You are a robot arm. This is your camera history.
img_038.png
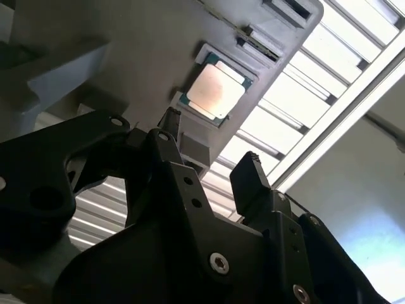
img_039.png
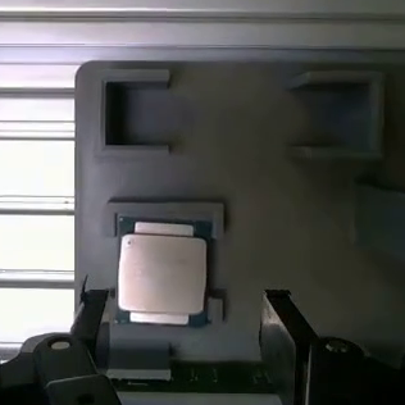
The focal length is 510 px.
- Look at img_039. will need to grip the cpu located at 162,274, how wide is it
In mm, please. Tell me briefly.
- Probably around 42 mm.
